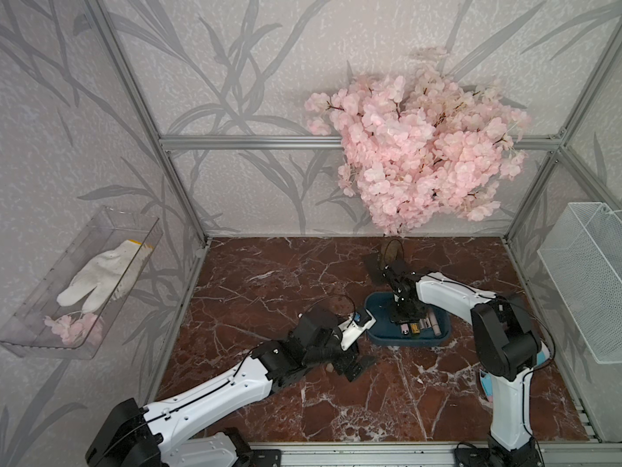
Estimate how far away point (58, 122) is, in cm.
64.9
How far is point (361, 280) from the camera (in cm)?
110.4
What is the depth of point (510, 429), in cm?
61.9
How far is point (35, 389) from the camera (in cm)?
60.9
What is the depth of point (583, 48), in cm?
79.4
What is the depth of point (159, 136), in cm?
94.0
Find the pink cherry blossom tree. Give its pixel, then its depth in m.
(424, 144), 0.618 m
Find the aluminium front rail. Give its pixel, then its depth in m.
(585, 465), 0.768 m
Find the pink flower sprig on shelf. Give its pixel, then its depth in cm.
(89, 331), 56.9 cm
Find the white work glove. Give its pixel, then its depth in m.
(105, 279), 0.683 m
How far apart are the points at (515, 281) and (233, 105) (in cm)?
105.0
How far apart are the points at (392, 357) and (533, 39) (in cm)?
88.7
